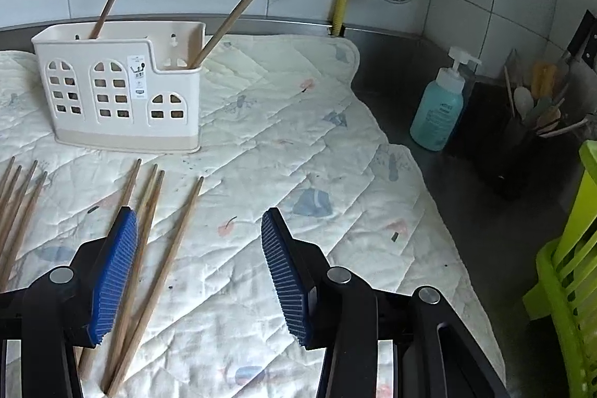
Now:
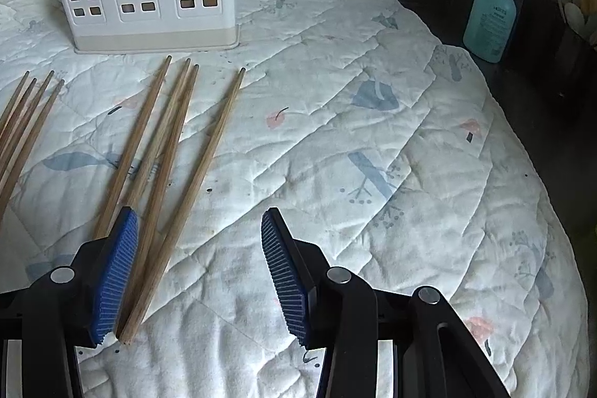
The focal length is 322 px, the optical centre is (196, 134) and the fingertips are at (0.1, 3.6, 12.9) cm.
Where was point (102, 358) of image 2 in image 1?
out of view
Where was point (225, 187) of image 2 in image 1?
[182, 286]
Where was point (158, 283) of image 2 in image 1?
[133, 356]
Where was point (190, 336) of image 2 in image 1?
[157, 393]
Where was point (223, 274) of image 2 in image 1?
[180, 351]
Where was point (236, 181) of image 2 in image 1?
[191, 281]
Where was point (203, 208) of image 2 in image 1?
[166, 301]
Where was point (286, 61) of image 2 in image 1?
[240, 169]
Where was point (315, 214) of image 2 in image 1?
[251, 308]
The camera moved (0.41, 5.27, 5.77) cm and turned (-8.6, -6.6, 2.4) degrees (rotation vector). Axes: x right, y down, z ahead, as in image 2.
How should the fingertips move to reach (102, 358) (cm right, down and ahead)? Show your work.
In image 1: out of view, so can't triangulate
Depth ≈ 12.9 cm
Right of the camera ≈ -4.7 cm
Down from the camera ≈ 11.4 cm
Offset = (right, down, depth) − fingertips = (-4.7, 11.4, 12.9) − (0.1, 3.6, 12.9) = (-4.8, 7.8, 0.0) cm
Between the fingers? no
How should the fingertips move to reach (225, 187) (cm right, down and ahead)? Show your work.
In image 1: (182, 286)
Lens distortion: too large to triangulate
Depth ≈ 20.0 cm
Right of the camera = (x − centre x) × depth ÷ focal length = (225 − 196) × 20.0 ÷ 322 = 1.8 cm
Down from the camera = (y − centre y) × depth ÷ focal length = (187 − 134) × 20.0 ÷ 322 = 3.3 cm
Offset = (right, down, depth) − fingertips = (1.8, 3.3, 20.0) − (0.1, 3.6, 12.9) = (1.7, -0.3, 7.1) cm
Between the fingers? no
